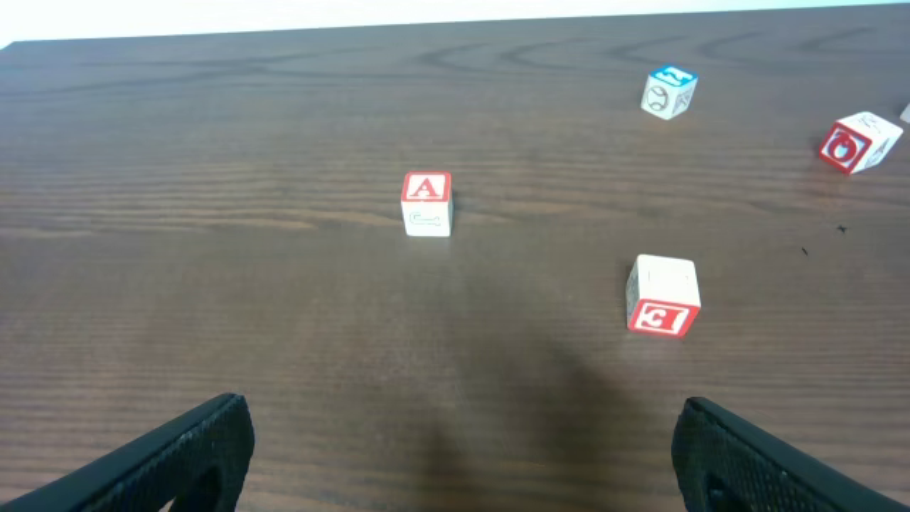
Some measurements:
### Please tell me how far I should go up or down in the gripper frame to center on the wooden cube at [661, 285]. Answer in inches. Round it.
Down 2 inches.

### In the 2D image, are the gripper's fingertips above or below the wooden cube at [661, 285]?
Below.

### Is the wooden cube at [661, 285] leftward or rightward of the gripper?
Right.

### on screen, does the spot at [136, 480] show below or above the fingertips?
Below.

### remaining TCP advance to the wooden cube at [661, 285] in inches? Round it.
About 5 inches.

